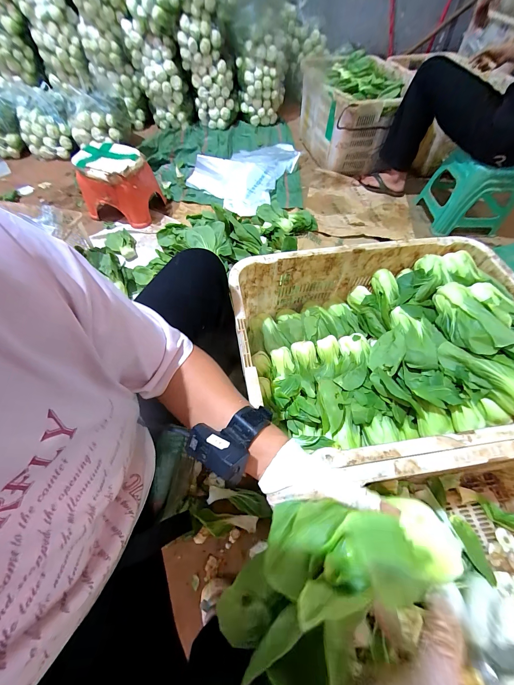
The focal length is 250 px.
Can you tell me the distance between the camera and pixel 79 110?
1.368m

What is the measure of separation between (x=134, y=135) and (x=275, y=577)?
2.185m

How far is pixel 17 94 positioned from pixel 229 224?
155.4cm

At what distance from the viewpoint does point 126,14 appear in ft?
4.316

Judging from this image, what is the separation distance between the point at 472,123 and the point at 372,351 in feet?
3.739

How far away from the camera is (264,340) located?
705mm

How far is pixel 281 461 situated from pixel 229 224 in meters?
0.874

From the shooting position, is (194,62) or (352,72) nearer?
(352,72)

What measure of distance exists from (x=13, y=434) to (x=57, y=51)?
225.7 centimetres

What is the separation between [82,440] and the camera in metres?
0.212

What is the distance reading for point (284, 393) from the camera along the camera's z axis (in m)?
0.574

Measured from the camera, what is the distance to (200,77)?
152.6 centimetres

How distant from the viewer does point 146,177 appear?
3.886ft

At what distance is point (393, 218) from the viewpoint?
48.48 inches

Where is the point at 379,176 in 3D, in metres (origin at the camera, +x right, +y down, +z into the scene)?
(0.641, -0.871, 1.327)

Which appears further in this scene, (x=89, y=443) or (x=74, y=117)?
(x=74, y=117)

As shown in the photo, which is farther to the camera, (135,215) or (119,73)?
(119,73)

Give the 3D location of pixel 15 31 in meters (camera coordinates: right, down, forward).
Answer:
(-1.277, -1.644, 1.338)

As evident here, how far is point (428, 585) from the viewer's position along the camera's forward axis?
187mm

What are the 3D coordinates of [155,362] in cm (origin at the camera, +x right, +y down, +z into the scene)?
(-12.1, 2.4, 30.1)

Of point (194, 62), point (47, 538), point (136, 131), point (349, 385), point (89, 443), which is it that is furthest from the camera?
point (136, 131)

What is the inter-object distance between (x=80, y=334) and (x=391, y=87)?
1.700m

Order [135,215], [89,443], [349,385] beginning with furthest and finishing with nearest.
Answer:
[135,215] → [349,385] → [89,443]
